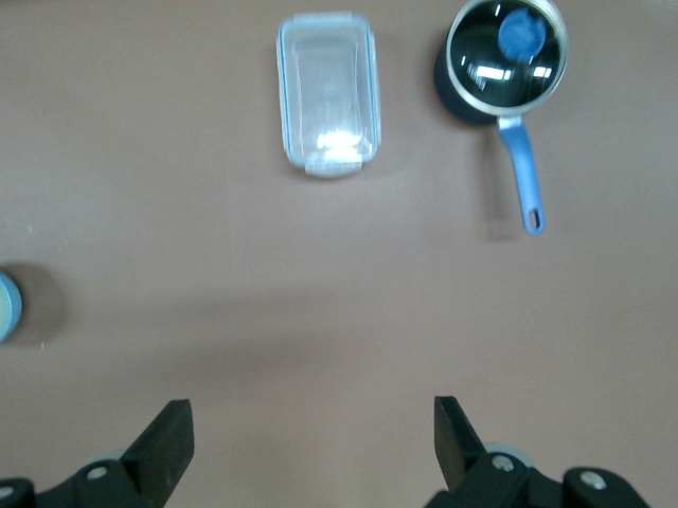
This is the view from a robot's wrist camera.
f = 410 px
> Is the blue bowl seen at (x=6, y=307) in excess of 39 centimetres from the lens? Reply YES or NO.
YES.
> Is pixel (x=520, y=44) in excess of 40 centimetres from the lens? Reply YES or NO.
YES.
> Is pixel (x=154, y=210) in excess of 120 centimetres from the lens? Reply YES or NO.
NO.
